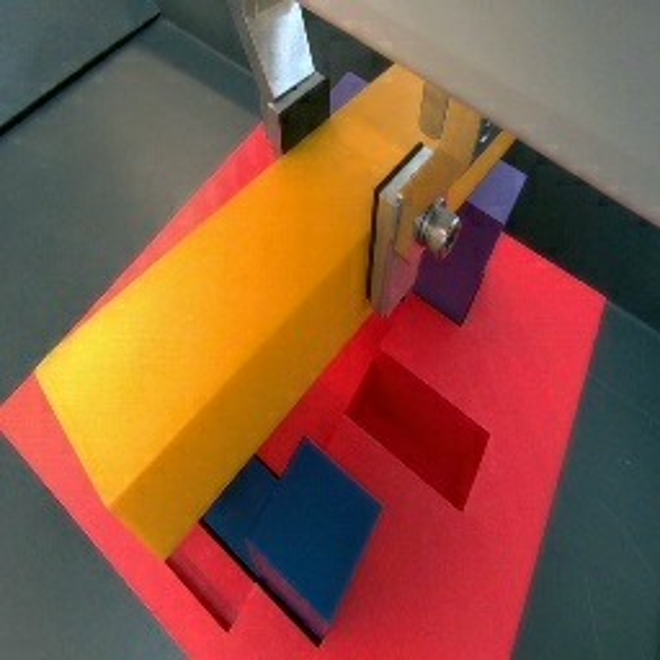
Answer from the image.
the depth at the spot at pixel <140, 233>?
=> Close to 30.4 cm.
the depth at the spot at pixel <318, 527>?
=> Close to 12.0 cm.
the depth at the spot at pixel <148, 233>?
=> Close to 30.4 cm.
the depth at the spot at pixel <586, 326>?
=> Close to 21.9 cm.
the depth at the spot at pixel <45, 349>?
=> Close to 26.1 cm.
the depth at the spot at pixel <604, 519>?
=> Close to 23.3 cm.
